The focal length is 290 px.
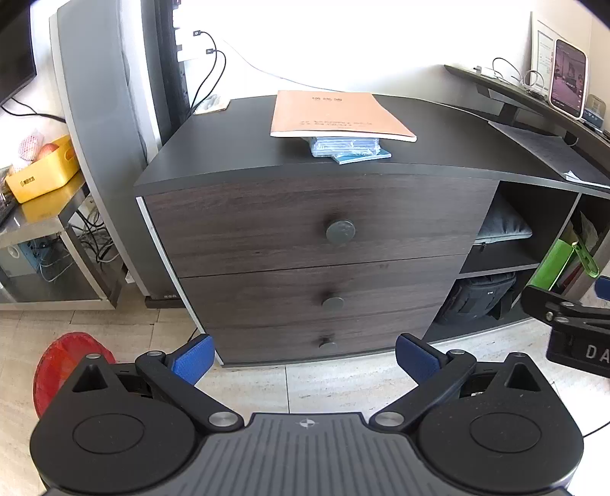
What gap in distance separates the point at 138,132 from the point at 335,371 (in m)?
0.808

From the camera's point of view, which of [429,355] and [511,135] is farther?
[511,135]

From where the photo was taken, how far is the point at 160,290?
86.6cm

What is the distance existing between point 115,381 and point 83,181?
80.9 cm

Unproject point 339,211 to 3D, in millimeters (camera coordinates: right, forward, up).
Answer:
(45, 413, 84)

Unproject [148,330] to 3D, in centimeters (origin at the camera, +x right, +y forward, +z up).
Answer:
(-55.4, 85.3, -21.5)

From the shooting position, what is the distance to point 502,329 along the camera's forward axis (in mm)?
843

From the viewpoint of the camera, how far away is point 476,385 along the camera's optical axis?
0.082 metres

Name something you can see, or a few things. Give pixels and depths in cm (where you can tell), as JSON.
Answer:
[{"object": "black bag", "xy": [480, 298], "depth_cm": 70.9}, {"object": "blue packet", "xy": [349, 148], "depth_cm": 34.7}, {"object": "yellow bin", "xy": [41, 171]}, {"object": "orange booklet", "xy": [336, 114], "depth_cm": 38.3}, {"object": "round grey knob", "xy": [341, 232], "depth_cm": 41.9}, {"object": "top drawer", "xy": [305, 221], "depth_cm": 42.0}]

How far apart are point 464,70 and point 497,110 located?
252 mm

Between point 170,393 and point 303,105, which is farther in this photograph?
point 303,105

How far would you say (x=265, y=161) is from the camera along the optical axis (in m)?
0.356

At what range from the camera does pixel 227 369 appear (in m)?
0.774

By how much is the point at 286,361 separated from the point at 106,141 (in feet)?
2.414

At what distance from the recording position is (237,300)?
54.3 centimetres

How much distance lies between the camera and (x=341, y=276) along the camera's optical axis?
0.522m

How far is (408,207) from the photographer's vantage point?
1.377 ft

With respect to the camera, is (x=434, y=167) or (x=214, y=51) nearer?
(x=434, y=167)
